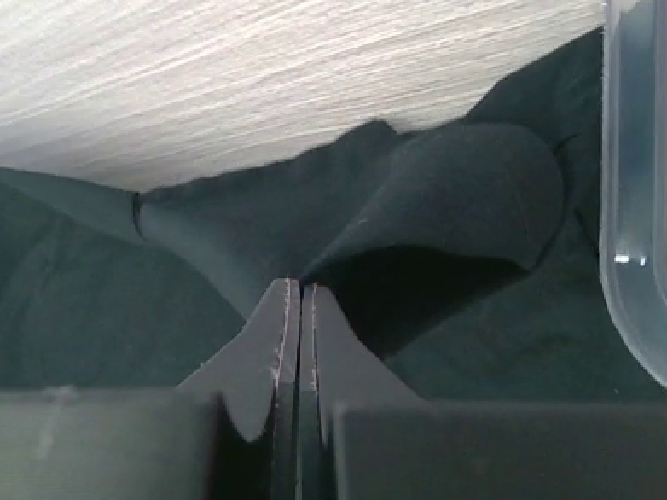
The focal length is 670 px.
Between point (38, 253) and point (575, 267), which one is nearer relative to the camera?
point (575, 267)

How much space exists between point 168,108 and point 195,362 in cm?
16.3

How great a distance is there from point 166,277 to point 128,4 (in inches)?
7.53

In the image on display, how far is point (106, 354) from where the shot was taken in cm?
45.6

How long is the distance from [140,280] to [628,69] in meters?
0.33

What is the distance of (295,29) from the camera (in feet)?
1.21

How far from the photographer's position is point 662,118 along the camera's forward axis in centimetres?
19.5

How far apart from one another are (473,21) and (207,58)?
0.17 m

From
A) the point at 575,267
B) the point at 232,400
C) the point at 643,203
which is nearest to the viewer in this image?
the point at 232,400

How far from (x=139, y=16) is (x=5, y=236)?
20.7 centimetres

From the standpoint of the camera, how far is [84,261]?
0.47 metres

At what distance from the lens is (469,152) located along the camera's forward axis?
247mm

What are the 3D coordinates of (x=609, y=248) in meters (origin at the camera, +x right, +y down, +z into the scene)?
(0.082, -0.001, 0.202)

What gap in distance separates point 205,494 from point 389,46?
12.75 inches

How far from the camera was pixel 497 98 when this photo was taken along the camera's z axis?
29.8 centimetres

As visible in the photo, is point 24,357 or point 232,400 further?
point 24,357

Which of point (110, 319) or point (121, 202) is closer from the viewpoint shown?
point (121, 202)

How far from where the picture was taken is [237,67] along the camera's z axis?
0.39 m

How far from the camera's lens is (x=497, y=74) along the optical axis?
307mm

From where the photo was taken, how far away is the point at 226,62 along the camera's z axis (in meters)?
0.40

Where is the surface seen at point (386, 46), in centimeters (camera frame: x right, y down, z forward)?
(2.7, -10.4, 33.8)

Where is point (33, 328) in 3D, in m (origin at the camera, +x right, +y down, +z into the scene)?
(-0.228, 0.059, 0.503)

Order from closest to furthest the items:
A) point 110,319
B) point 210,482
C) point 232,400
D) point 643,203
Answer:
point 210,482
point 232,400
point 643,203
point 110,319
